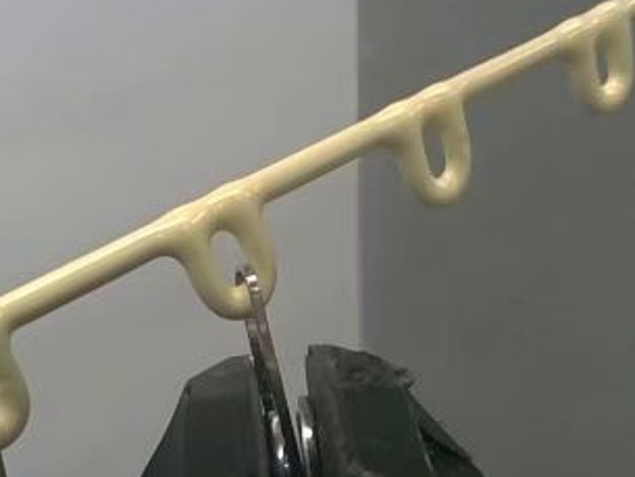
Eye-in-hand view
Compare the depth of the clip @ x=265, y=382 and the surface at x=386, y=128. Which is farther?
The surface at x=386, y=128.

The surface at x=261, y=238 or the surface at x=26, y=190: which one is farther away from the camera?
The surface at x=26, y=190.

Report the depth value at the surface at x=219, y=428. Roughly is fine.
3 inches.

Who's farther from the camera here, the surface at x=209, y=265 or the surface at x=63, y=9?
The surface at x=63, y=9.

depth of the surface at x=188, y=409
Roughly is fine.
3 inches.

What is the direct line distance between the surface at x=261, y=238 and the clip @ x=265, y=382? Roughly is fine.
1 inch.

